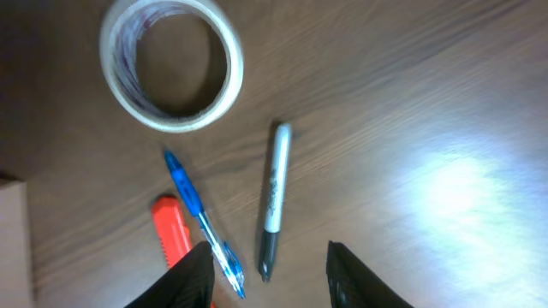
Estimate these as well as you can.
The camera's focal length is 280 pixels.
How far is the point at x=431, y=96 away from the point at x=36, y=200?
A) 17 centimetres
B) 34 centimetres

B

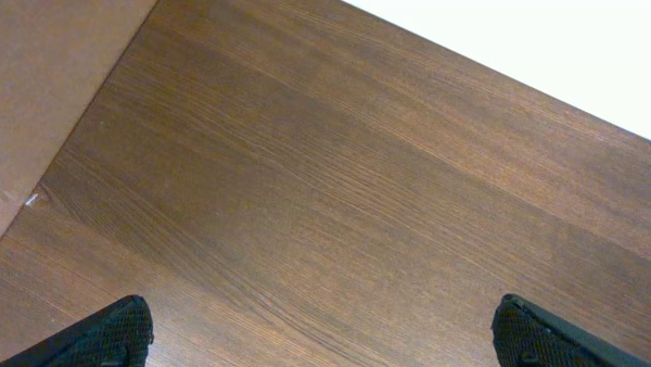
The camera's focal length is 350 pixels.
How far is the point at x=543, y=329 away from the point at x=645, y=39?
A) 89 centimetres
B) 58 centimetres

B

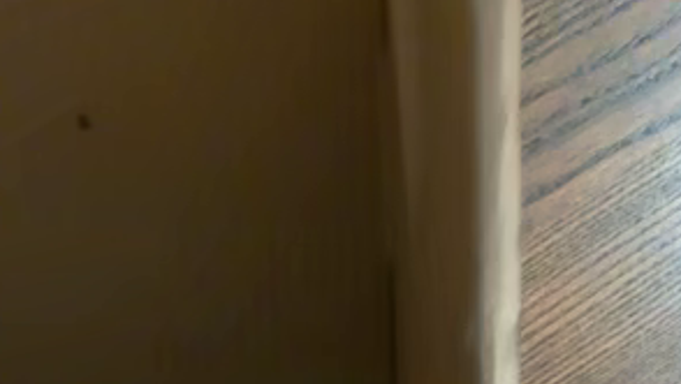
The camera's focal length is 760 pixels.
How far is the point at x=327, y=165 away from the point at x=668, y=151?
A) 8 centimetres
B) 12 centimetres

A

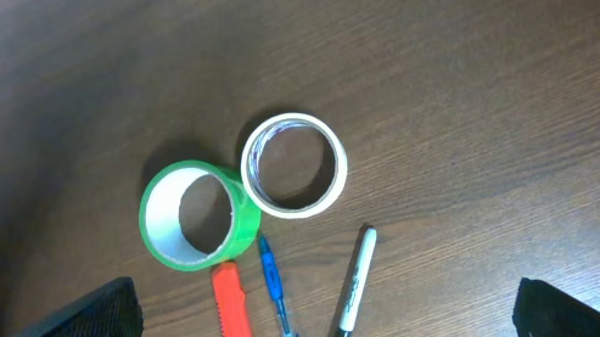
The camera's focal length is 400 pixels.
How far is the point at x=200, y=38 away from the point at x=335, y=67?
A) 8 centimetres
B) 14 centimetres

B

